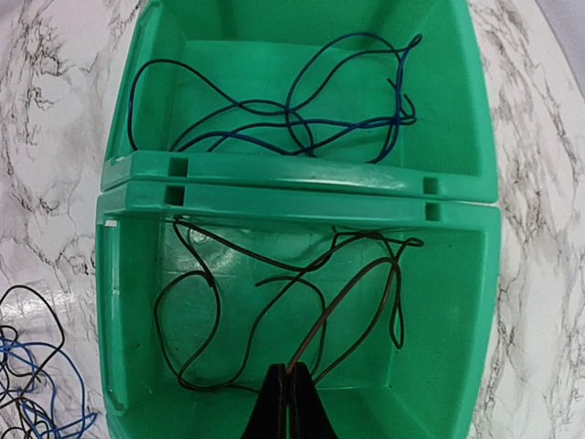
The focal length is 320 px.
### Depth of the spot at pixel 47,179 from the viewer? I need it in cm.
about 17.1 centimetres

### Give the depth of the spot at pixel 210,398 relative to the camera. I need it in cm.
about 15.6 centimetres

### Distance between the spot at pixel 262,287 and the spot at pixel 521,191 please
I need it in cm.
about 20.5 centimetres

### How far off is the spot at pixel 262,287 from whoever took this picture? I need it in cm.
about 17.4 centimetres

